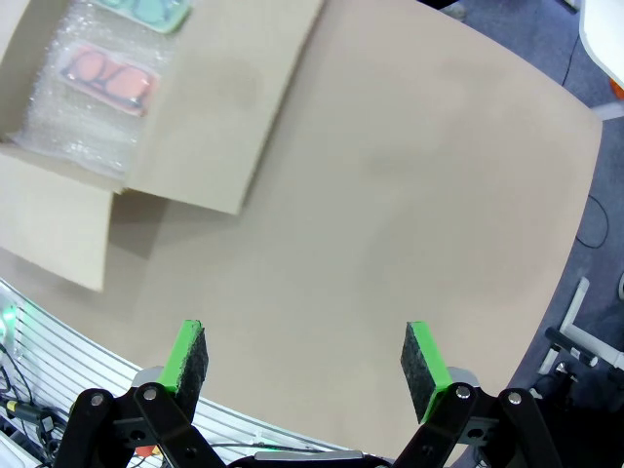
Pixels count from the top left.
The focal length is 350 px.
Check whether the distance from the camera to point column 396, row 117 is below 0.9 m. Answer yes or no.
yes
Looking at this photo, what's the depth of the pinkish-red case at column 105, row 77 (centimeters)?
34.6 cm
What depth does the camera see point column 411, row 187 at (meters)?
0.401 m
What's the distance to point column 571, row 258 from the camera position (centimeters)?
126.2 cm
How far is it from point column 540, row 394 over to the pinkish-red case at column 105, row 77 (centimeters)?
188.9 cm
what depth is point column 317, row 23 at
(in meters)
0.376 m
